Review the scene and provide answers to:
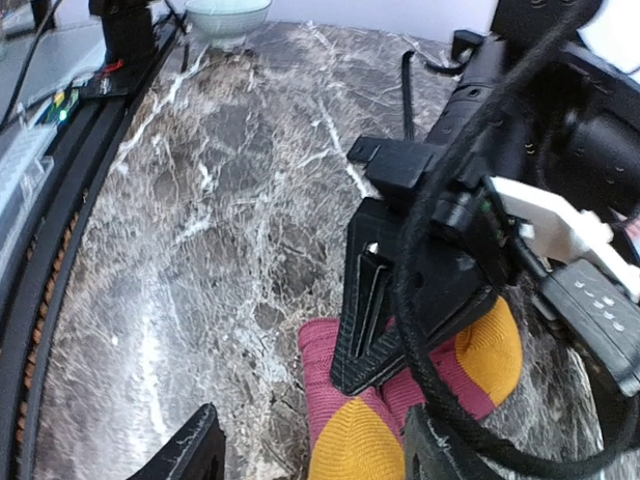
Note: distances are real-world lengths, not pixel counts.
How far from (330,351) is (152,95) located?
0.310 meters

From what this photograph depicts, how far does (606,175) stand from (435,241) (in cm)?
10.5

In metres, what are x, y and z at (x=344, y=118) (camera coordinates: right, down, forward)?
(0.024, -0.115, 0.324)

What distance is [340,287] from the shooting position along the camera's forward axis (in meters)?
0.211

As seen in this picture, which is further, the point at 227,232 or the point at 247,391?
the point at 227,232

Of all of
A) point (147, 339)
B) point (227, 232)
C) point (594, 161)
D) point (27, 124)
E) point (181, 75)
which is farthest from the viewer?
point (181, 75)

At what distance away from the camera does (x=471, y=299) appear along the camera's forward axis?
5.52 inches

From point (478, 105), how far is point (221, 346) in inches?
6.93

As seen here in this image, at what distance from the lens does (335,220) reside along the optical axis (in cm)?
24.4

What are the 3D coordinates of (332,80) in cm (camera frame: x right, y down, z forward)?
(1.4, -18.0, 37.3)

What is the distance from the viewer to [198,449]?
2.69 inches

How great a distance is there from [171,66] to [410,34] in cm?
45.0

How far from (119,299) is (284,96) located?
24.9 centimetres

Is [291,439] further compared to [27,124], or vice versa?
[27,124]

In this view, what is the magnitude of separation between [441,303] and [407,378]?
0.063 metres

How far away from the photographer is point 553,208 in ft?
0.361

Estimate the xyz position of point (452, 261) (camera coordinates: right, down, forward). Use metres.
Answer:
(0.049, 0.008, 0.126)

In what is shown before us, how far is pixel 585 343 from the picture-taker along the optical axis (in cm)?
8.8

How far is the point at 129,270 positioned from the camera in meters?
0.197

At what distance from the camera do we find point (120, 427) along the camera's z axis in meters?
0.141

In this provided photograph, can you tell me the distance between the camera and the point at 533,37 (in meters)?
0.118

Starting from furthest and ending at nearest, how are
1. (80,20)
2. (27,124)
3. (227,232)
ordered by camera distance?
(80,20) > (27,124) > (227,232)

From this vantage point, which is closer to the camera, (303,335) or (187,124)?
(303,335)
